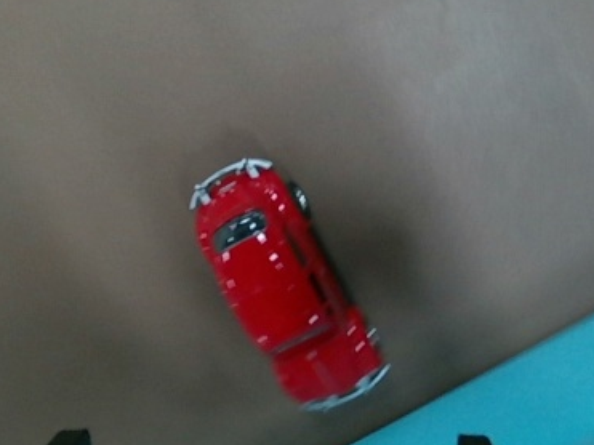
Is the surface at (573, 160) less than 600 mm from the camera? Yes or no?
yes
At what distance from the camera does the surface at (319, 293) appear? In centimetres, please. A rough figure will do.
Maybe 25 cm.
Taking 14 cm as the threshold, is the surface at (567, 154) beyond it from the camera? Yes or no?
yes
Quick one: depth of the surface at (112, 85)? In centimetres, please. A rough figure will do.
Around 27 cm.
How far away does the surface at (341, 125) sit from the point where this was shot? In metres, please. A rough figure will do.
It's about 0.27 m away.
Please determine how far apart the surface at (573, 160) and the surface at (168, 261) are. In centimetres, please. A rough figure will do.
My estimate is 18 cm.
